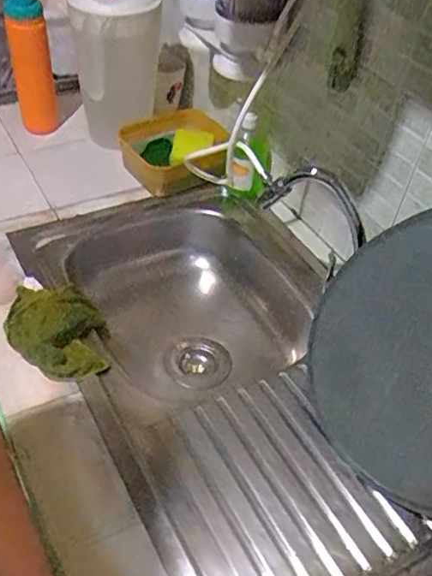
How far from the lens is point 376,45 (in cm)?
67.0

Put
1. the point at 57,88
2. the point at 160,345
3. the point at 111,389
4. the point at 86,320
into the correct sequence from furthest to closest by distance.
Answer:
the point at 57,88, the point at 160,345, the point at 86,320, the point at 111,389

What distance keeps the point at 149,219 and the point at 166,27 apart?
371 mm

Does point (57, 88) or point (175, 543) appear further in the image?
point (57, 88)

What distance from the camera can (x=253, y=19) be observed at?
851mm

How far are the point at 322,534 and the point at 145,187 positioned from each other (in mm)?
725

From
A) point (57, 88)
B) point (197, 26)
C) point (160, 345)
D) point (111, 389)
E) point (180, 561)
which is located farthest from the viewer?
point (57, 88)

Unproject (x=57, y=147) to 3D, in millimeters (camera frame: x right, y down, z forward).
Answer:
(-330, -293, 1205)

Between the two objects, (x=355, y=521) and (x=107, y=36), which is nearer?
(x=355, y=521)

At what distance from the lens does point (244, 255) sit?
1.05 meters

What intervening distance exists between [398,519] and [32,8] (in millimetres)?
1023

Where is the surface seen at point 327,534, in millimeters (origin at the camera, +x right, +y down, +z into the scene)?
(128, 283, 652)

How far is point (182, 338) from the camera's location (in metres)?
1.04

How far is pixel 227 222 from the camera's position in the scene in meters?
1.06

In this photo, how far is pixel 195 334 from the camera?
3.450 feet

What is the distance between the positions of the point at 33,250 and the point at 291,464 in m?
0.54

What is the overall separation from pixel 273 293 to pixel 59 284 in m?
0.36

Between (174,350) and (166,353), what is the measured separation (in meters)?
0.01

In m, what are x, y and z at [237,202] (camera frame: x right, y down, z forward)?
(0.037, -0.152, 1.039)

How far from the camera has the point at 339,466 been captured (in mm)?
725

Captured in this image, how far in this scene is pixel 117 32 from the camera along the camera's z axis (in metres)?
1.02

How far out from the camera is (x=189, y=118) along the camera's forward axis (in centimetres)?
122.7
